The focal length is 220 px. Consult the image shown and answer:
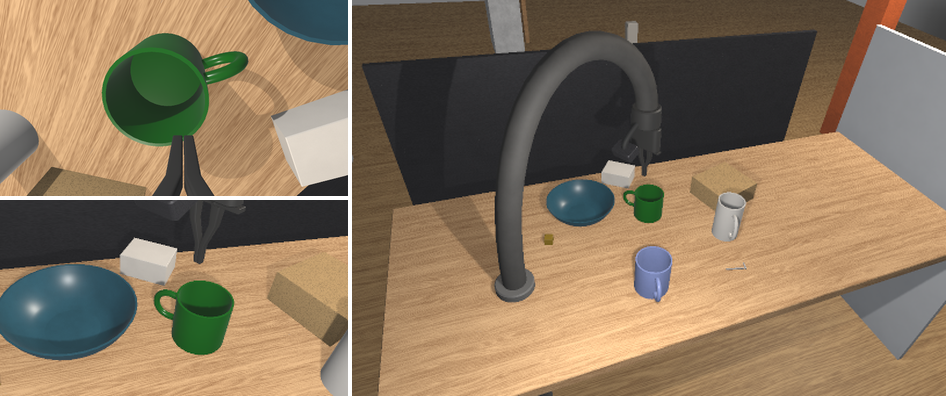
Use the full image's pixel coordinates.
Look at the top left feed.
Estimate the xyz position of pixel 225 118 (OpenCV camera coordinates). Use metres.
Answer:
(0.059, 0.023, 0.249)

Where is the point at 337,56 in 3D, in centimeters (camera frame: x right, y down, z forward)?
(16.0, -4.1, 21.2)

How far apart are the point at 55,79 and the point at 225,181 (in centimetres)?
24.6

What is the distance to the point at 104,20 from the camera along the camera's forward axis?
0.217 meters

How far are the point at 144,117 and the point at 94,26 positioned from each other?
0.346ft

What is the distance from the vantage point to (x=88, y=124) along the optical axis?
26.9cm

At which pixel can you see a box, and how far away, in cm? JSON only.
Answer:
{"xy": [316, 138], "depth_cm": 20.1}

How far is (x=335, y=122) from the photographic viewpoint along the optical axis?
19.3cm

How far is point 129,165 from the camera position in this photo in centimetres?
29.0

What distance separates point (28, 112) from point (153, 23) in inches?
7.59

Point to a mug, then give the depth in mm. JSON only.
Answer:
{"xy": [163, 88], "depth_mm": 237}

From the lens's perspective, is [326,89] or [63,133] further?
[63,133]

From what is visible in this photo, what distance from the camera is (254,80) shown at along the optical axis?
22.9cm

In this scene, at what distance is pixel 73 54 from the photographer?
9.21 inches

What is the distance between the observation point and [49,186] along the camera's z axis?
0.897ft

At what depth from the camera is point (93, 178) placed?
0.977ft

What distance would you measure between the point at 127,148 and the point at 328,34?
239mm

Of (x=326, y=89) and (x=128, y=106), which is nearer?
(x=128, y=106)

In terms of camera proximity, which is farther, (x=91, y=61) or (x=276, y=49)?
(x=91, y=61)
